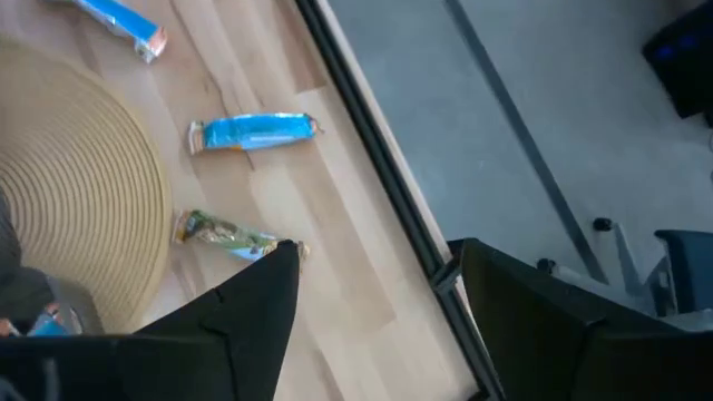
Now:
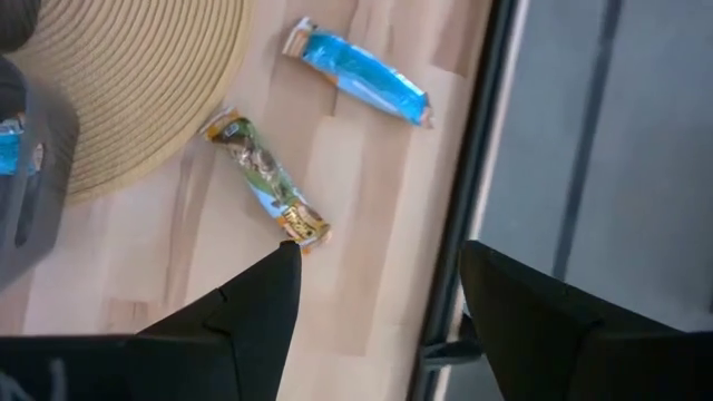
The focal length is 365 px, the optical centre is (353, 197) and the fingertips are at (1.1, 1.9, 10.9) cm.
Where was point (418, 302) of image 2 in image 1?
[407, 253]
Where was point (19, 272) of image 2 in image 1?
out of view
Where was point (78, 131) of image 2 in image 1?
[91, 296]
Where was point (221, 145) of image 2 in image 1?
[191, 239]
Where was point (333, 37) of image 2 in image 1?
[217, 120]
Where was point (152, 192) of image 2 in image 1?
[166, 302]
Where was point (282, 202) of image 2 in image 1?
[258, 247]
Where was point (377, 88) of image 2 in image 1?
[270, 132]
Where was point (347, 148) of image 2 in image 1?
[279, 184]
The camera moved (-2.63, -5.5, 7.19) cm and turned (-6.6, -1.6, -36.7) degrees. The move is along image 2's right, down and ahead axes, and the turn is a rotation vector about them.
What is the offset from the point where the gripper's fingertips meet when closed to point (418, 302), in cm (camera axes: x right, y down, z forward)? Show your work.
Same point in image 1: (407, 253)
Lens distortion: small
With the camera's turn undone = (407, 253) rotated by (6.6, 1.6, 36.7) degrees = (385, 237)
Disparity in y = 237 − 302 = -65 px
Pixels from centre = 237 − 197 = 40 px
Depth = (focal length × move down − pixels from centre × move ahead) ÷ disparity = (365 × (-5.5) − 40 × 7.19) ÷ (-65) = (-2007.5 − 287.6) ÷ (-65) = -2295.1 ÷ (-65) = 35.3 cm
Right of the camera = (x − centre x) × depth ÷ focal length = (418 − 353) × 35.3 ÷ 365 = 6.3 cm
Down from the camera = (y − centre y) × depth ÷ focal length = (302 − 197) × 35.3 ÷ 365 = 10.2 cm
From the fingertips = (right, down, depth) − fingertips = (6.3, 10.2, 35.3) − (1.1, 1.9, 10.9) = (5.2, 8.3, 24.4) cm
Between the fingers? no
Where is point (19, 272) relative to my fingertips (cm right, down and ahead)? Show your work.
Same point in image 1: out of view, so can't triangulate
Depth ≈ 21.5 cm
Right of the camera ≈ -20.0 cm
Down from the camera ≈ 4.5 cm
From the fingertips = (right, down, depth) − fingertips = (-20.0, 4.5, 21.5) − (1.1, 1.9, 10.9) = (-21.1, 2.6, 10.6) cm
Between the fingers? no
